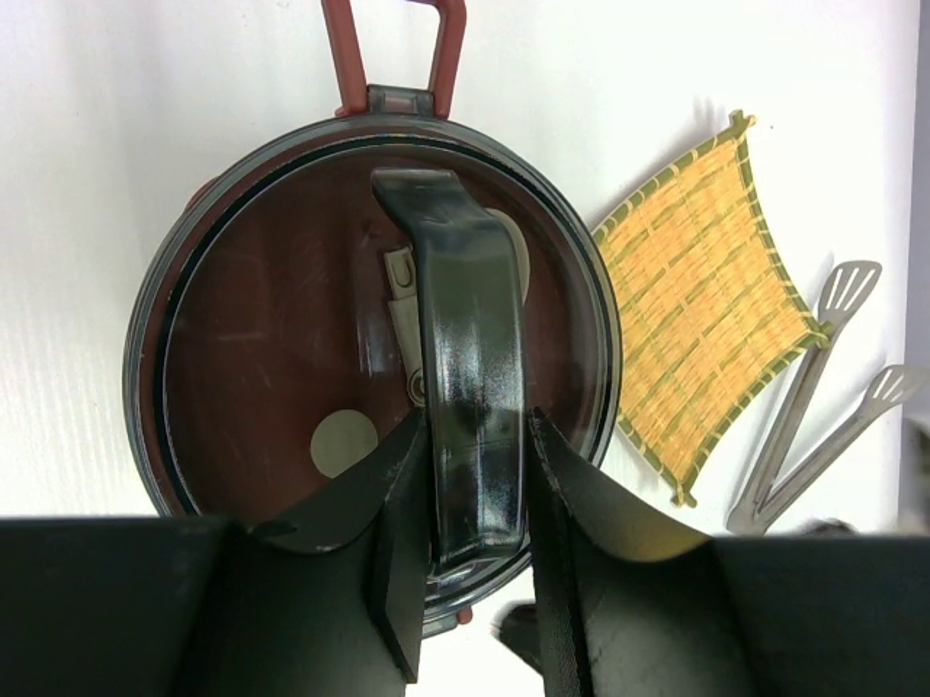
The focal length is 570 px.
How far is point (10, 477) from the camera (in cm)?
26.3
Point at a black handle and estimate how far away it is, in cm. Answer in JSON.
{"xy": [462, 247], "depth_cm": 12.5}
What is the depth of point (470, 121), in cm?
34.7
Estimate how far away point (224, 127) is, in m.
0.288
